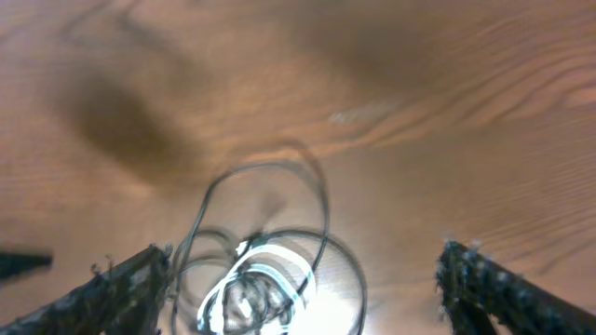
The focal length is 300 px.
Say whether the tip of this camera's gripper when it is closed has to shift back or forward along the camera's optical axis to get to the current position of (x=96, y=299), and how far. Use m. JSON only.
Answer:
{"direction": "back", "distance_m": 0.022}

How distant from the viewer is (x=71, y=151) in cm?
41.0

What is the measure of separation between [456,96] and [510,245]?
183 mm

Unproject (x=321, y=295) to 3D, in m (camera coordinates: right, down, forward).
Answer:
(0.032, 0.154, 0.360)

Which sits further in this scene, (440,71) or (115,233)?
(115,233)

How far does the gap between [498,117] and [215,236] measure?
371 mm

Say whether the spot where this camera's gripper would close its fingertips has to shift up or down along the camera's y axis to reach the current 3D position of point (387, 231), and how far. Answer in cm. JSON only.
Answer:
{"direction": "down", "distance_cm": 4.2}

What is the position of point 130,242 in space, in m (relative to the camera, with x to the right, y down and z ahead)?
(-0.214, 0.099, 0.390)

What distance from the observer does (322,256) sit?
36.3 cm

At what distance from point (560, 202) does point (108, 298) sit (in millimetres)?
436

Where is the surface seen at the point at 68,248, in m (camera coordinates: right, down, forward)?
(-0.303, 0.110, 0.399)

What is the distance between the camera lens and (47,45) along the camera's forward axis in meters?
0.43

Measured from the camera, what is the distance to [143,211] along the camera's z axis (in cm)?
39.2

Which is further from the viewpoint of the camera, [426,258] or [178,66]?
[178,66]

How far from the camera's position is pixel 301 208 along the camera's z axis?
37.0 centimetres

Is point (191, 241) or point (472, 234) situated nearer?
point (472, 234)

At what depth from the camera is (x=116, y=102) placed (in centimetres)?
40.8

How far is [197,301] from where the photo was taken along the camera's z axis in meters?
0.38

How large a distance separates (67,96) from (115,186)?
14.9 cm

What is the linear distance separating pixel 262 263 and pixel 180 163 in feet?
0.54

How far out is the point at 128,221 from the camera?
0.39 m

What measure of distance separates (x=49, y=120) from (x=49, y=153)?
0.05m

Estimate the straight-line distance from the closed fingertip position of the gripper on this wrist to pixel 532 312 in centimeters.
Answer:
5.9

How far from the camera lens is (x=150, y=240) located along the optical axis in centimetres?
38.8

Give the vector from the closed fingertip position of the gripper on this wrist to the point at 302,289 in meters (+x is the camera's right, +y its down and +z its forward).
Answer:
(0.009, 0.114, 0.268)
